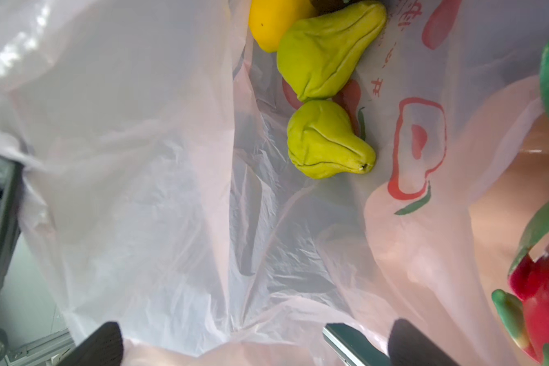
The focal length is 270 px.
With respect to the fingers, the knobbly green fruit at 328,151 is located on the right.
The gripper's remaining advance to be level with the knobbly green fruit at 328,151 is 14.9 cm.
